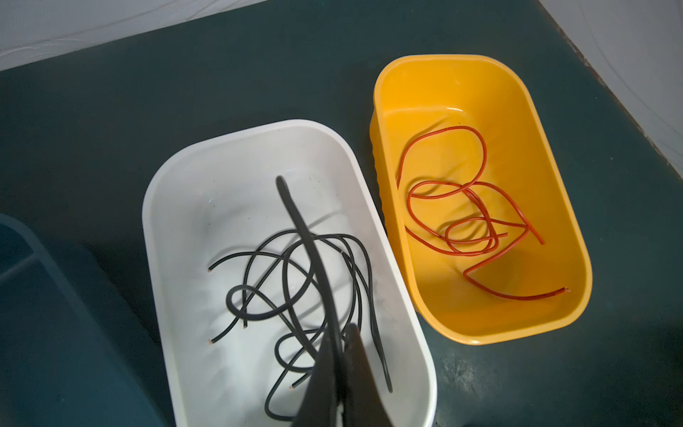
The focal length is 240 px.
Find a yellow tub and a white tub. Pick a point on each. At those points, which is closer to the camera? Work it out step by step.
Yellow tub: pixel (435, 92), depth: about 28.0 cm
White tub: pixel (212, 208), depth: about 22.9 cm
Compare the depths: 22.9 < 28.0
Closer to the camera: white tub
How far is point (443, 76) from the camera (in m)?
0.261
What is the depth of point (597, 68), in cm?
35.5
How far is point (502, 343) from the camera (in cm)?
23.8
